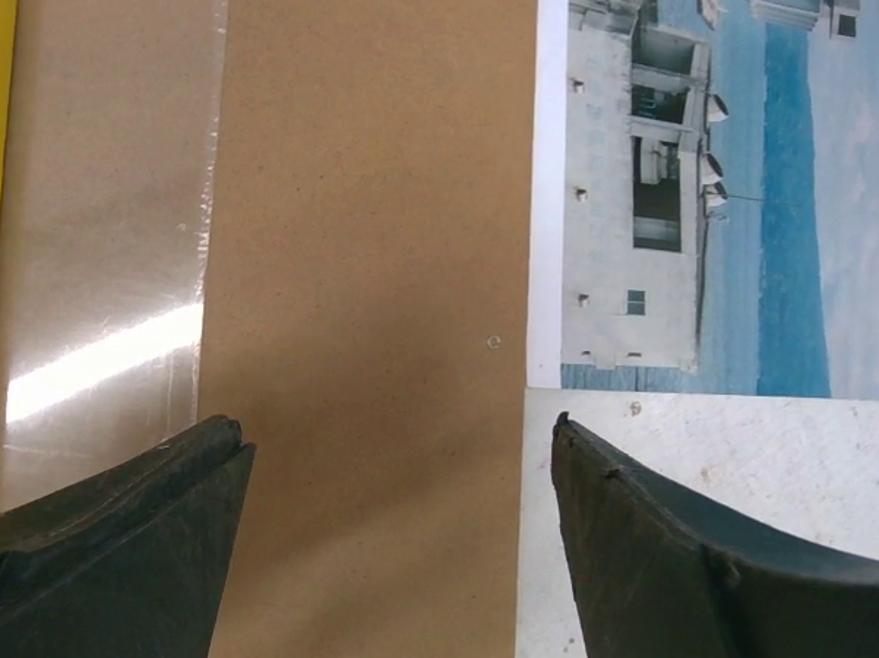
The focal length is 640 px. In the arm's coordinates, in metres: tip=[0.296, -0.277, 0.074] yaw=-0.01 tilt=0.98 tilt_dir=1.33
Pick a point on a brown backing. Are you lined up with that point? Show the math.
Brown backing: at (366, 288)
Where the gripper would land if lowered straight down: (343, 420)
Error right in the picture ≈ 0.007 m
Error up in the picture ≈ 0.043 m
Picture right, in the arm's axes = (cos(yaw), sin(yaw)) = (cos(-0.01), sin(-0.01)) = (1.000, -0.010)
Picture up, in the arm's axes = (-sin(yaw), cos(yaw)) = (0.010, 1.000)
Move = error right · picture right + error up · picture up = 0.007 · (1.000, -0.010) + 0.043 · (0.010, 1.000) = (0.007, 0.043) m
Target = tip + move = (0.296, -0.277) + (0.007, 0.043) = (0.303, -0.234) m
Distance to move = √(0.007² + 0.043²) = 0.044 m
Lined up (within 0.02 m)? 0.044 ≥ 0.02, so no
